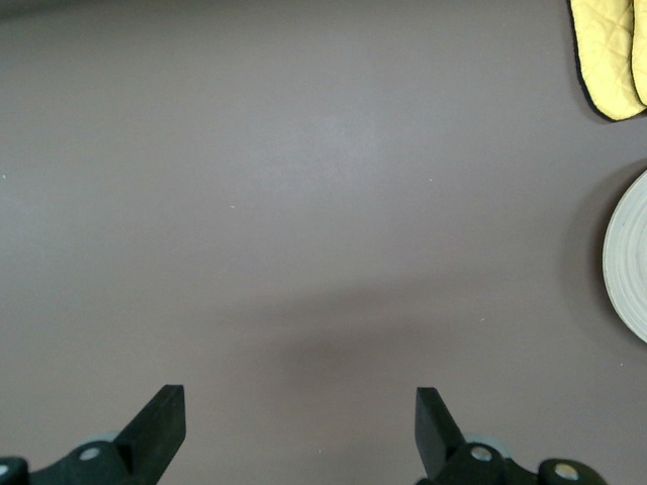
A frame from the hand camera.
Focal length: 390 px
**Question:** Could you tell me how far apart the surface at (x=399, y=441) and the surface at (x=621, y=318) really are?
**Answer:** 35.1 cm

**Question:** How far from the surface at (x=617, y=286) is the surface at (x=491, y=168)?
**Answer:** 22.8 cm

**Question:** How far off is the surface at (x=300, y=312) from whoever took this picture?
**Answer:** 56.1 cm

